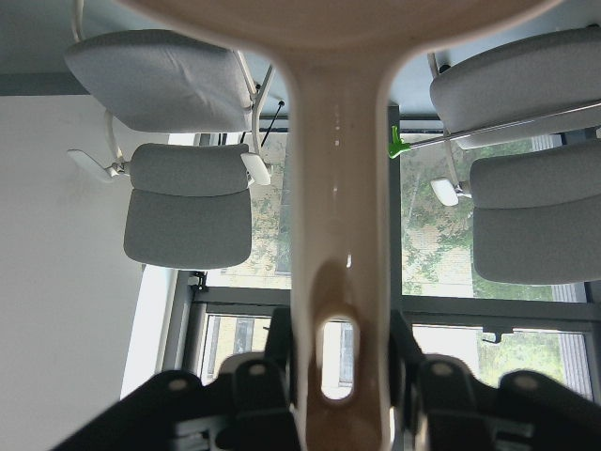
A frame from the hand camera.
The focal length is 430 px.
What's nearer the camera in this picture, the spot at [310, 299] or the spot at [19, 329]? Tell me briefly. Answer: I'd say the spot at [310, 299].
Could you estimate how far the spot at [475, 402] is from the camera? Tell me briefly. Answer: About 0.10 meters.
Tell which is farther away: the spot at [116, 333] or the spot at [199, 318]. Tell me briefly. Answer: The spot at [199, 318], it's more distant.
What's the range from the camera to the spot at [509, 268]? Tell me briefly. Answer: Roughly 1.22 meters from the viewpoint.
